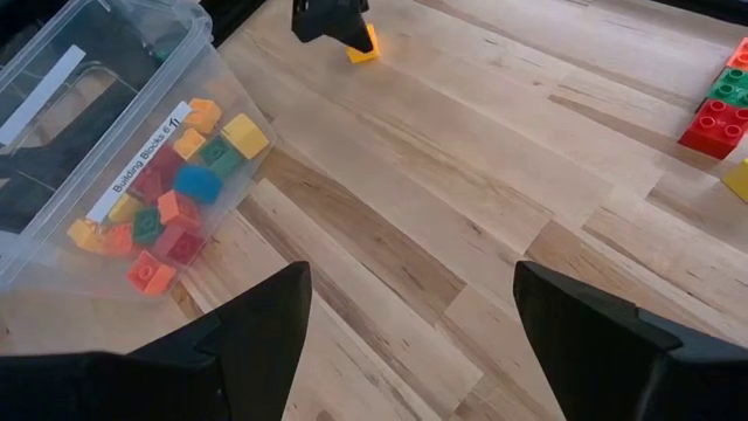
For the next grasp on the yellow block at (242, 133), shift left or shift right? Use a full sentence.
From the hand's current position, the yellow block at (242, 133) is to the left.
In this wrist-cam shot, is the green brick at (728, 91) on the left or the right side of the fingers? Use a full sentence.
The side of the gripper that the green brick at (728, 91) is on is the right.
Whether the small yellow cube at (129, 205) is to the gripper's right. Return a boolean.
False
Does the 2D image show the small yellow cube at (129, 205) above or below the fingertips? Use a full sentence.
In the 2D image, the small yellow cube at (129, 205) is above the fingertips.
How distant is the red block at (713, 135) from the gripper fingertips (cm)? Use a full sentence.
Right now, the red block at (713, 135) is 29.5 centimetres from the gripper tips.
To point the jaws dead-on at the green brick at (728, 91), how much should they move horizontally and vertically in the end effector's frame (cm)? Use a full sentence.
Aligning the claw with the green brick at (728, 91) in the gripper frame takes 24.9 centimetres right and 4.0 centimetres up.
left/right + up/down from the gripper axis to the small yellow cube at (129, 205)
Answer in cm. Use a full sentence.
In the gripper frame, pointing the fingers straight at the small yellow cube at (129, 205) calls for a shift of 20.7 centimetres left and 4.3 centimetres down.
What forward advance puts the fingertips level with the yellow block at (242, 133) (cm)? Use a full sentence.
In the gripper's forward direction, the gap from the tips to the yellow block at (242, 133) measures 27.4 centimetres.
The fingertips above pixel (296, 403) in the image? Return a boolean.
True.
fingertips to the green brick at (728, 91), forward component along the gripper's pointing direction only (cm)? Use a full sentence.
The approach depth from the fingertips to the green brick at (728, 91) is about 20.0 centimetres.
